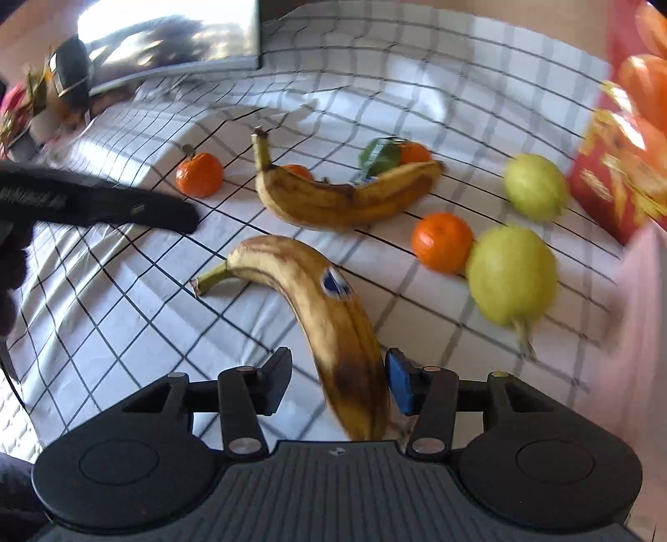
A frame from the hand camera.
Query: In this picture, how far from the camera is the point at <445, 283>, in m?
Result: 0.212 metres, roughly.
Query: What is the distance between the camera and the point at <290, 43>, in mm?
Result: It's about 344 millimetres away.
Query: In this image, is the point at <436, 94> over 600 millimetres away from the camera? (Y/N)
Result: N
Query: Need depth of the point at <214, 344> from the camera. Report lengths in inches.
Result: Somewhere near 7.6 inches.
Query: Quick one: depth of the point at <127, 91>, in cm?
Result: 68.5 centimetres or so.
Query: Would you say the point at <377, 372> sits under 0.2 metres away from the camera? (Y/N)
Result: Y
